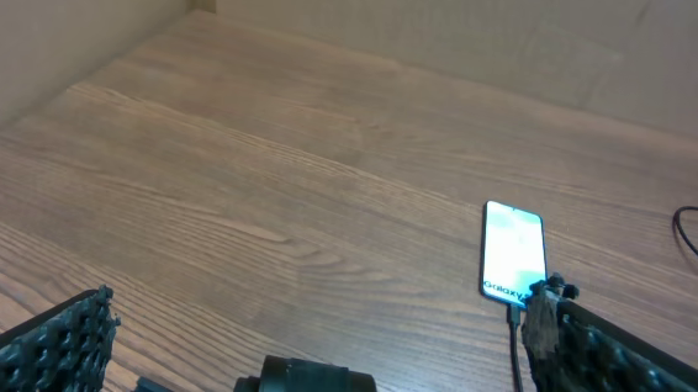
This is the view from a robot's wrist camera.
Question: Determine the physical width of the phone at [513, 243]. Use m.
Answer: The real-world width of the phone at [513, 243] is close to 0.080 metres.

